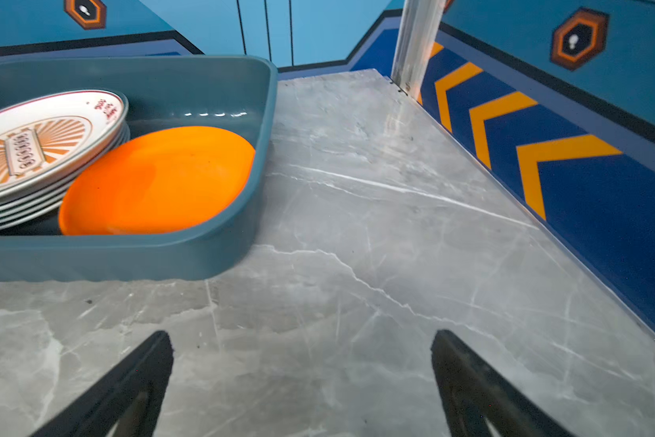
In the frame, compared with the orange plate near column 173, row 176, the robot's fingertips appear lower.
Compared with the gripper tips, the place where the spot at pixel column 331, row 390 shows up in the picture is lower.
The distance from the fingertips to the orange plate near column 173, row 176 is 0.20 metres.
